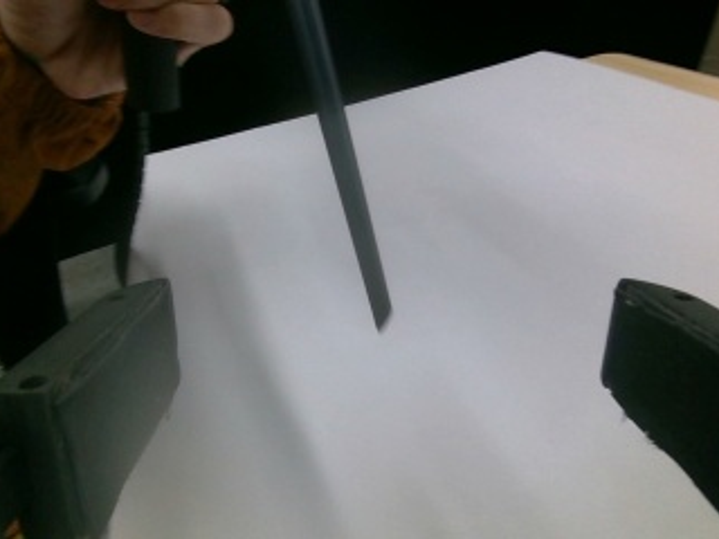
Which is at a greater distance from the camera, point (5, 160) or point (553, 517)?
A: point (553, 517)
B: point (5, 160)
B
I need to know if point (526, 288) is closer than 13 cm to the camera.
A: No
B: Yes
A
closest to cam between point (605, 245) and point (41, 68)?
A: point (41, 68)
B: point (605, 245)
A
